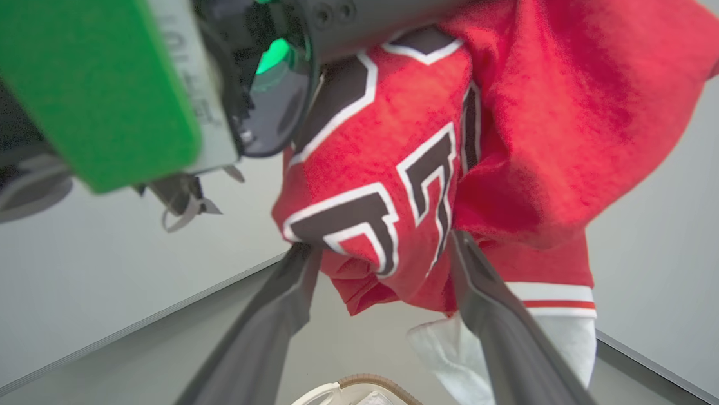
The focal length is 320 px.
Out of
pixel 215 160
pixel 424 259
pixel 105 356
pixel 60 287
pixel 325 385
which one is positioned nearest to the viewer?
pixel 215 160

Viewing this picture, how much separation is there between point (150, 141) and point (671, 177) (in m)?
0.635

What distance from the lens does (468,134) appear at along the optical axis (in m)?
0.115

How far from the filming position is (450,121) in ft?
0.315

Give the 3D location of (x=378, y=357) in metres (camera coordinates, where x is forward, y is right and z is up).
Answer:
(0.601, 0.037, -0.300)

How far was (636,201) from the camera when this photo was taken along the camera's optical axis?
0.483m

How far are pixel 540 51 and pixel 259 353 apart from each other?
11.7 cm

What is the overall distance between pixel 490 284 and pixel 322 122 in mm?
63

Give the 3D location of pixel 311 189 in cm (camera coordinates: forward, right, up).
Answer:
(8.8, -1.3, 0.3)

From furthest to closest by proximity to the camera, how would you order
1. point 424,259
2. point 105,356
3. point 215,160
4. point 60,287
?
point 105,356
point 60,287
point 424,259
point 215,160

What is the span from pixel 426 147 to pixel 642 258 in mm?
620

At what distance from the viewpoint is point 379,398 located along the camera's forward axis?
41.5 cm

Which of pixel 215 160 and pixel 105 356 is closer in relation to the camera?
pixel 215 160

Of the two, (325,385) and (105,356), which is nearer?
(325,385)

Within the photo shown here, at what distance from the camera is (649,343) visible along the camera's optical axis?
0.522 meters

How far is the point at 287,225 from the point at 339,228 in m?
0.015

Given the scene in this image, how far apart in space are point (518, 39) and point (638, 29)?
1.36 inches

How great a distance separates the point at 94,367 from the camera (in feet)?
1.829

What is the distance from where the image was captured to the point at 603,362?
23.93 inches

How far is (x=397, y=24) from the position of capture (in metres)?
0.085

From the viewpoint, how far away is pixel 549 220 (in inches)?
3.71

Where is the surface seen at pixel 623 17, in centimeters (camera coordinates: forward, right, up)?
(9.0, 7.9, 5.6)
